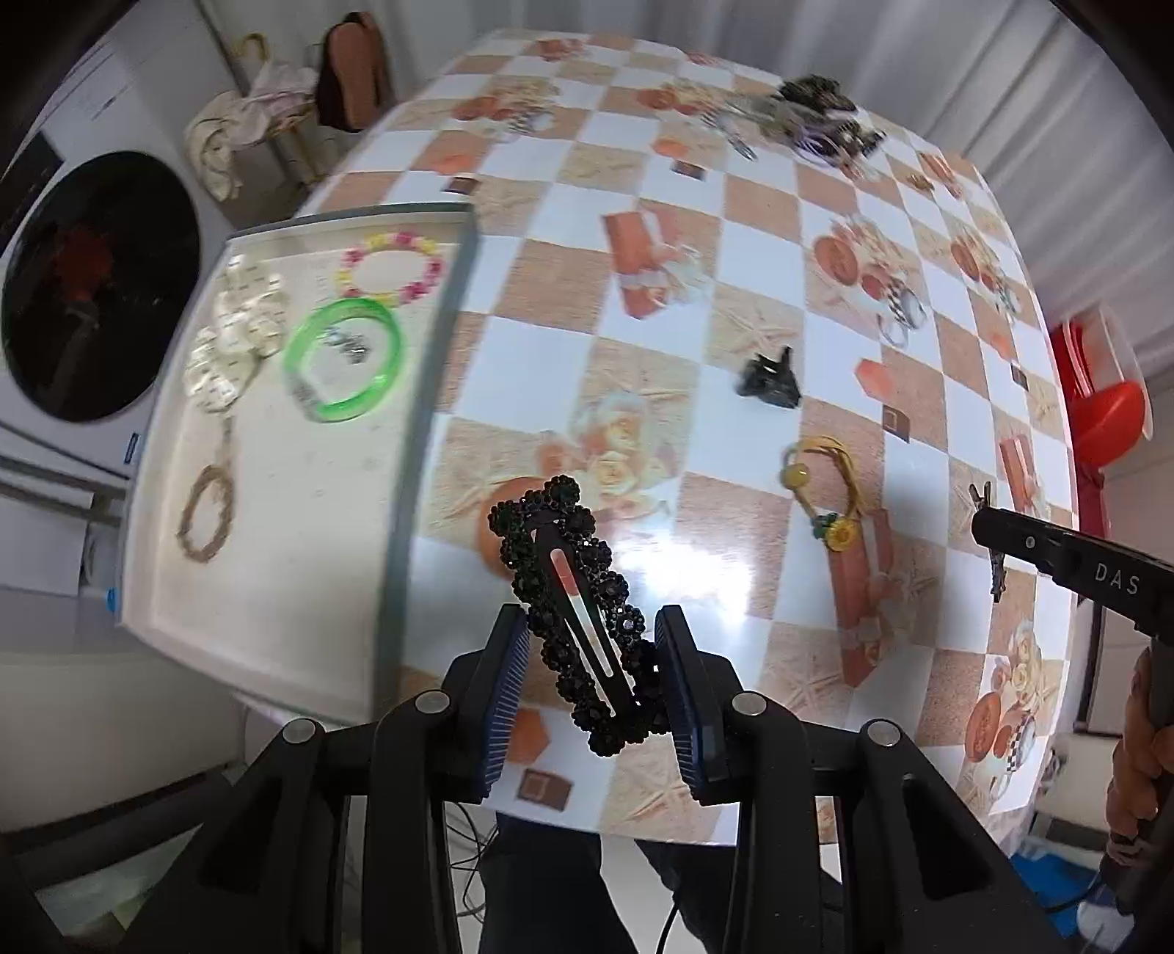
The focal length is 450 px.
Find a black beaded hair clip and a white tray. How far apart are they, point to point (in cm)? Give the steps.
Black beaded hair clip: at (580, 614), depth ≈ 12.0 cm
White tray: at (295, 614), depth ≈ 20.3 cm
Difference across the image ≈ 16.2 cm
Depth difference = 20.3 - 12.0 = 8.3 cm
Distance = √(difference across the image² + depth difference²) = √(16.2² + 8.3²) = 18.2 cm
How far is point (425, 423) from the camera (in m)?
0.228
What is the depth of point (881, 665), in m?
0.215
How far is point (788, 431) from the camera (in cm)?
24.2
